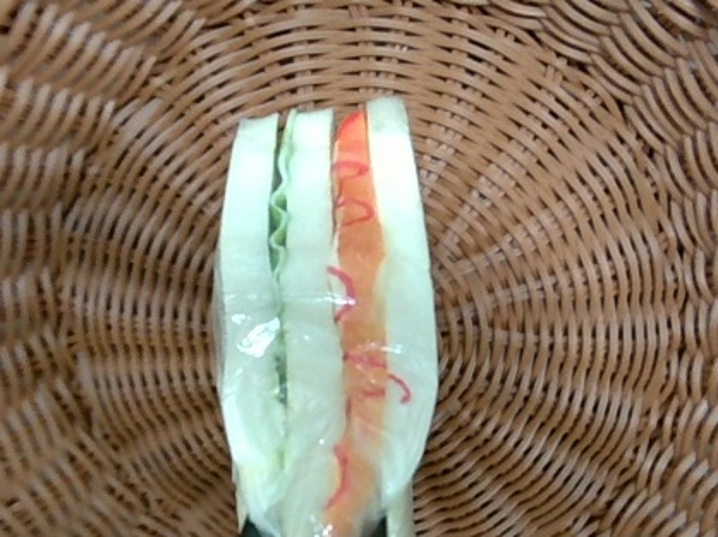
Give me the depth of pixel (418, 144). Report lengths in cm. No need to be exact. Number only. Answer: 22
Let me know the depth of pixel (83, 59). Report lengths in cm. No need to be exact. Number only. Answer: 21
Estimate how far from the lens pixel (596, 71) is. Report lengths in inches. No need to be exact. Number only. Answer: 8
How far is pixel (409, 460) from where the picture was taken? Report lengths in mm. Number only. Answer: 141
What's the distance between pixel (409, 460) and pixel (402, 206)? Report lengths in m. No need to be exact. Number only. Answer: 0.06
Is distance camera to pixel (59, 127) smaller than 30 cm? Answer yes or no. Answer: Yes.
